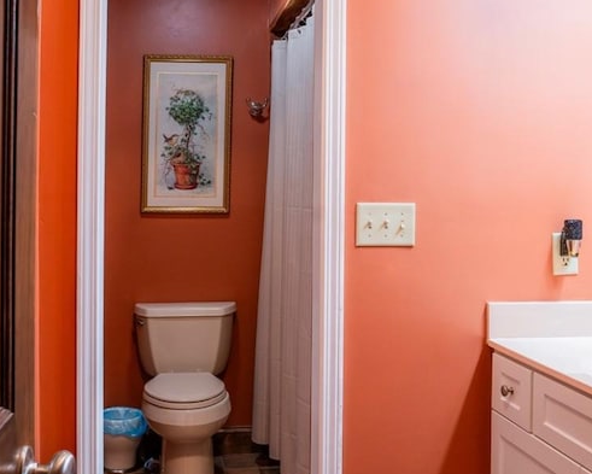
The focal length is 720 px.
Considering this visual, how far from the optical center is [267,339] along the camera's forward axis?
333cm

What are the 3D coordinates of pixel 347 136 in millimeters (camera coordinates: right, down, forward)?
(144, -278, 2011)

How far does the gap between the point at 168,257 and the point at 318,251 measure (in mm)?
1670

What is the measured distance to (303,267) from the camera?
2811 mm

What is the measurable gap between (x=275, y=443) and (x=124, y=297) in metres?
0.99

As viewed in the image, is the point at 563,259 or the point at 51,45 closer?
the point at 51,45

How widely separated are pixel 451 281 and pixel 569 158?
52 centimetres

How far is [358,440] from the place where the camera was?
203 centimetres

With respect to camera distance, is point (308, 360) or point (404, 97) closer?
point (404, 97)

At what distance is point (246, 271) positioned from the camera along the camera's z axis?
3.60 metres

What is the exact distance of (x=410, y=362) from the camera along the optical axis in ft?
6.74

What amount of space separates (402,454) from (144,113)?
214cm

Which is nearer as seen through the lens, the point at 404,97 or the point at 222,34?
the point at 404,97

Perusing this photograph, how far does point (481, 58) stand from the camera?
2.07 meters

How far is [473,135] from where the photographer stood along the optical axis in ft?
6.82

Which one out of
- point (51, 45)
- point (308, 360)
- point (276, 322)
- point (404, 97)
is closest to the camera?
point (51, 45)

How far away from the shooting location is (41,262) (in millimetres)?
1702

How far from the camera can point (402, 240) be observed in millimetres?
2039

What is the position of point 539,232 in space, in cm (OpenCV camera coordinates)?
(72, -1, 211)

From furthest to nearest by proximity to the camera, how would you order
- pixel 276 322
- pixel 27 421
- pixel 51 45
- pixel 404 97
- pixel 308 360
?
pixel 276 322 → pixel 308 360 → pixel 404 97 → pixel 51 45 → pixel 27 421

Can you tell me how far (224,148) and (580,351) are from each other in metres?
2.10

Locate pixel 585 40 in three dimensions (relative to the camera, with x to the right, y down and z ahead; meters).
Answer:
(0.86, -0.58, 2.12)

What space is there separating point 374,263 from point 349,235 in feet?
0.35
